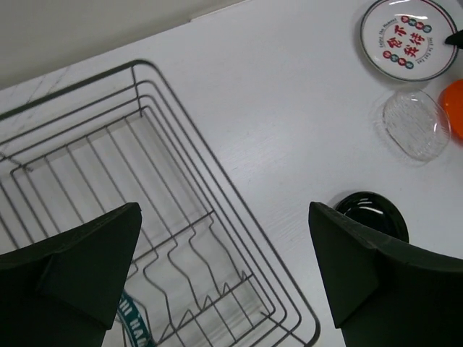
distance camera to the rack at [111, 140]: 43 centimetres
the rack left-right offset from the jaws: Left: 18 centimetres
